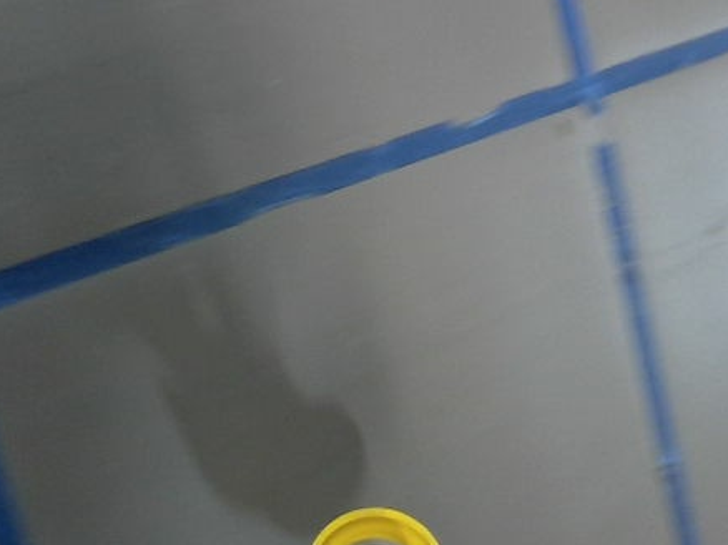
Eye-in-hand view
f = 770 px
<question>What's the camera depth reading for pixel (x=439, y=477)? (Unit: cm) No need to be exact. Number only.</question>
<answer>28</answer>
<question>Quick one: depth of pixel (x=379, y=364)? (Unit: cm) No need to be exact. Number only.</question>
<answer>27</answer>
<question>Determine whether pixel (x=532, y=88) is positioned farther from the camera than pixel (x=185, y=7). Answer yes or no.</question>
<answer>yes</answer>
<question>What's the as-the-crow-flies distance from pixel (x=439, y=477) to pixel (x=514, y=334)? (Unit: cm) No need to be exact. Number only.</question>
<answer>6</answer>
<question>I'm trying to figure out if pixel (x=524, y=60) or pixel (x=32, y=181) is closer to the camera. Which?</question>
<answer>pixel (x=32, y=181)</answer>
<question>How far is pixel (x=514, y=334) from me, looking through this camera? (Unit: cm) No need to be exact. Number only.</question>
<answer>29</answer>
